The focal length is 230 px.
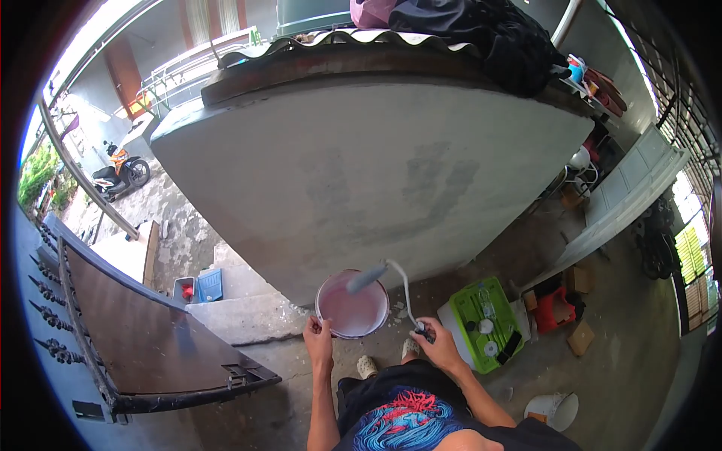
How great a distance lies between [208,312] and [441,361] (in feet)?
5.183

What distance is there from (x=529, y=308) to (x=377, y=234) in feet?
4.866

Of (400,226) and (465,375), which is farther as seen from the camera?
(400,226)

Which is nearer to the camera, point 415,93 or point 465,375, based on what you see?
point 415,93

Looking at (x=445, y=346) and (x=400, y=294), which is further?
(x=400, y=294)

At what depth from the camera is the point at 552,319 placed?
124.9 centimetres

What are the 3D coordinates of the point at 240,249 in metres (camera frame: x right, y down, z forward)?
(-0.401, 0.063, 0.618)

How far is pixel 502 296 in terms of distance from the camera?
1.229 metres

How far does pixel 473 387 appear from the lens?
37.1 centimetres

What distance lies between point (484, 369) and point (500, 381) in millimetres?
572

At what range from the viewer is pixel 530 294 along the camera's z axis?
1.449m

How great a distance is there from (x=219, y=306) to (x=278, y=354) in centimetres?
52.5

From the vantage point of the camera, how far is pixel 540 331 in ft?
4.381

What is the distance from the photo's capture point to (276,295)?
1404 mm

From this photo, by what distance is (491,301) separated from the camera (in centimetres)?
118.8

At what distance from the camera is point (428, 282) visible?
159.1cm

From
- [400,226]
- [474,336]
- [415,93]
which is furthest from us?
[474,336]

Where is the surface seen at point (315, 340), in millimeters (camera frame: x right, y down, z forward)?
(-120, 232, 432)

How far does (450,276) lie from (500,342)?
64.6 cm

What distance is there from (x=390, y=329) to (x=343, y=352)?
33.8 centimetres

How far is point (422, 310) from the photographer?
149.6 centimetres

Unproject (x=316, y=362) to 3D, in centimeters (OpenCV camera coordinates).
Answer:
(-11.5, 27.3, 40.8)

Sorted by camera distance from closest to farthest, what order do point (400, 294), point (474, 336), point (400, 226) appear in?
point (400, 226) → point (474, 336) → point (400, 294)
